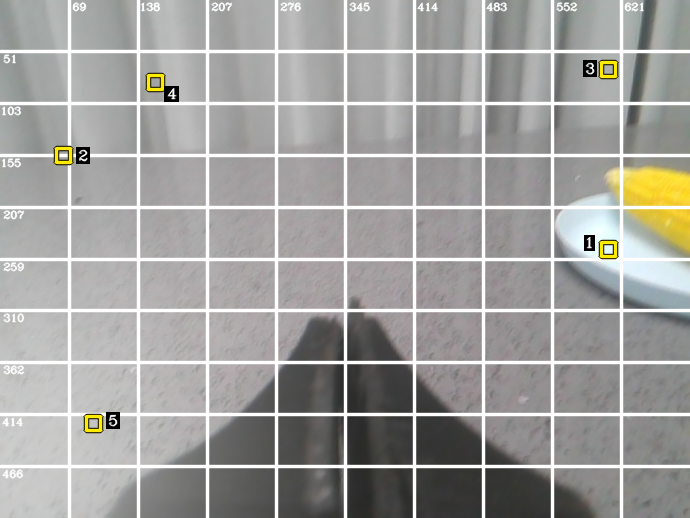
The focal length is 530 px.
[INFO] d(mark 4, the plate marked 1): 609 millimetres
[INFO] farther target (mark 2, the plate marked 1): mark 2
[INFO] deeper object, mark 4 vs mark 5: mark 4
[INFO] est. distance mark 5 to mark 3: 773 millimetres
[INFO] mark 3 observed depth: 751 millimetres
